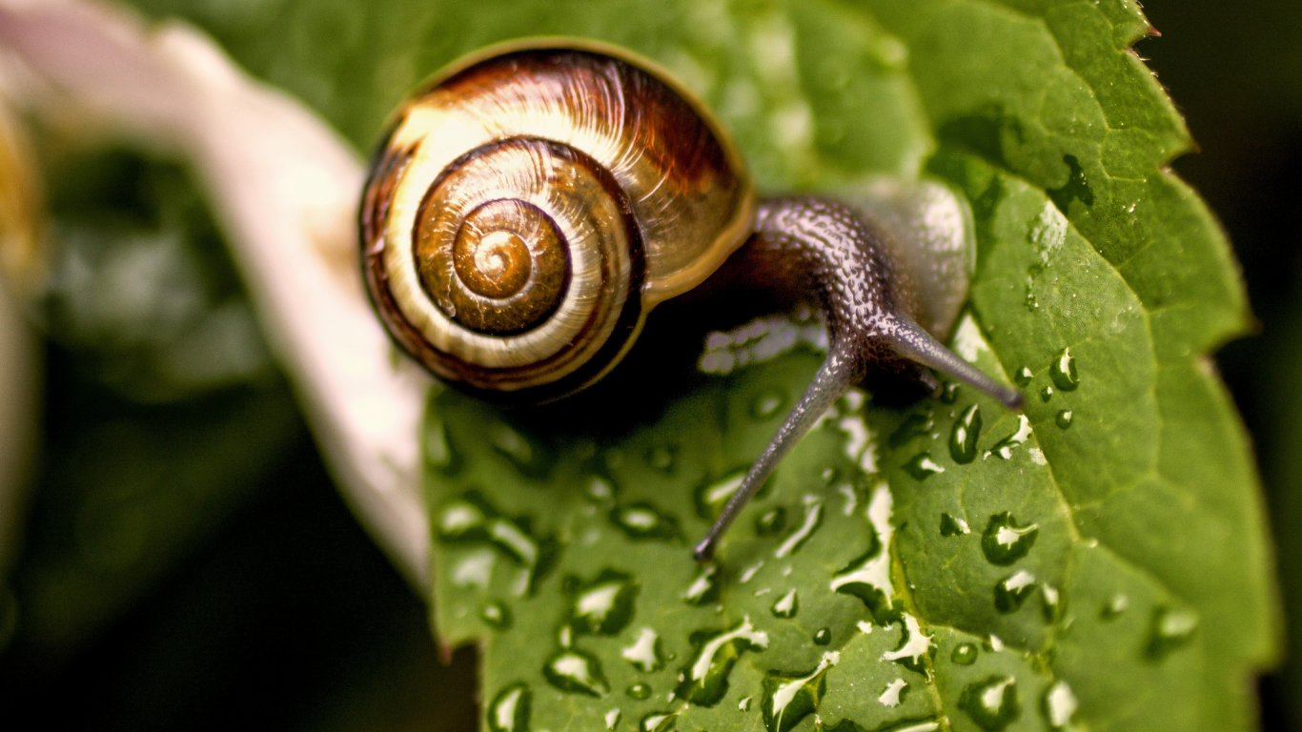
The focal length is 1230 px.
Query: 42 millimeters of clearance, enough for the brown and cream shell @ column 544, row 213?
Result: yep
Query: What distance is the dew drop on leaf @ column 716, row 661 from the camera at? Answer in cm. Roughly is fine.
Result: Somewhere near 6 centimeters.
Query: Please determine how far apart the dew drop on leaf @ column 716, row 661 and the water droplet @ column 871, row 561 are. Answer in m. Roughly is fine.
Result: It's about 0.01 meters.
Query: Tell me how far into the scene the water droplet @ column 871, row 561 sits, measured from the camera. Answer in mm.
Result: Roughly 59 millimeters from the viewpoint.
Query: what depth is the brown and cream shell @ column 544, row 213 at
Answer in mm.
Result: About 63 millimeters.
